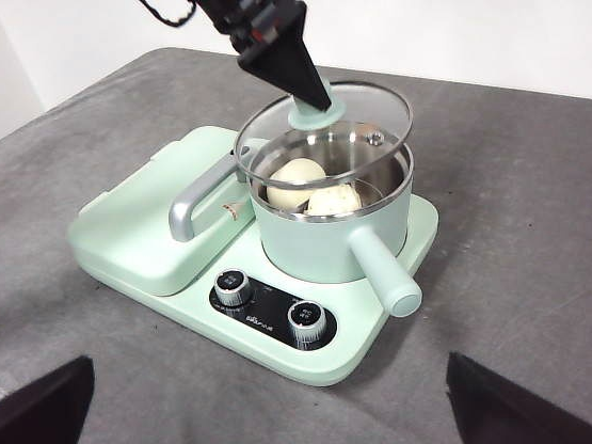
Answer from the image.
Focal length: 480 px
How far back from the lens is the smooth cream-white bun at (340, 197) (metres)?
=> 0.427 metres
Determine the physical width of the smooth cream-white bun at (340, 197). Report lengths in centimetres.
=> 2.4 centimetres
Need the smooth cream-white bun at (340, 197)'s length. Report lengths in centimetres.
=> 4.6 centimetres
